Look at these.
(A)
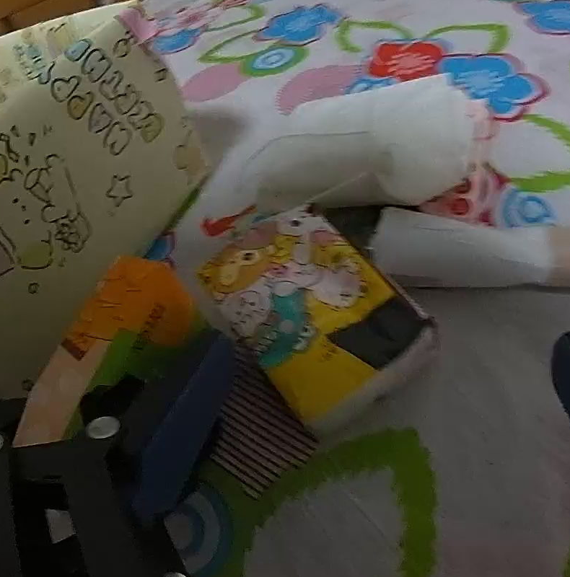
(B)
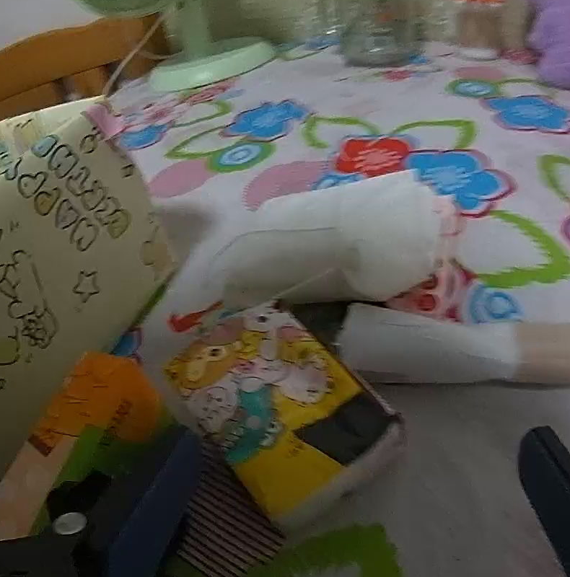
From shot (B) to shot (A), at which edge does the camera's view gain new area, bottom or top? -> bottom
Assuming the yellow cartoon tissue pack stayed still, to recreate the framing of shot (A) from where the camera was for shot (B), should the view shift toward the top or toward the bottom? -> toward the bottom
